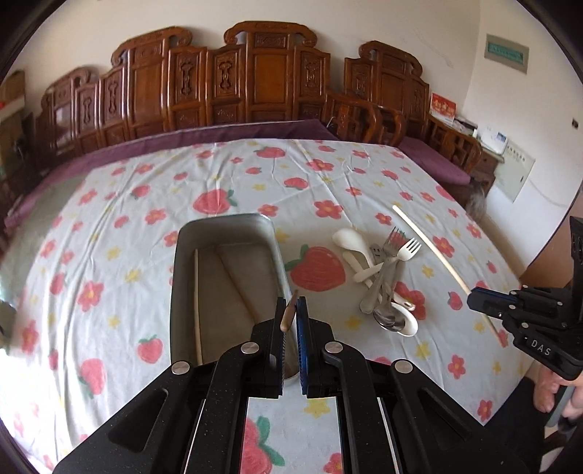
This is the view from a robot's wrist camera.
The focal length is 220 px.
Query: how far is the point at [258, 300] from the point at [216, 322] in real life
(Unit: millimetres) Use a full sentence.
Result: The vector from the point at [216, 322] to the point at [258, 300] has a length of 58 millimetres.
Query: How far is the point at [334, 305] located from the point at [255, 290], in millimetres? Use a full sentence.
Result: Measured in 3D, the distance from the point at [334, 305] to the point at [255, 290] is 101 millimetres.
Query: Estimate the distance between the camera and the point at [191, 254]. (Unit: millimetres) Use a full sentence.
Result: The camera is separated from the point at [191, 254] by 287 millimetres.
Query: What's the depth of the point at [454, 289] in this frame, in millimetres? Use a full sentence.
Result: The camera is separated from the point at [454, 289] by 300 millimetres.
Query: Is the point at [363, 220] at a shallower depth than the point at [334, 305]? True or false?
Result: false
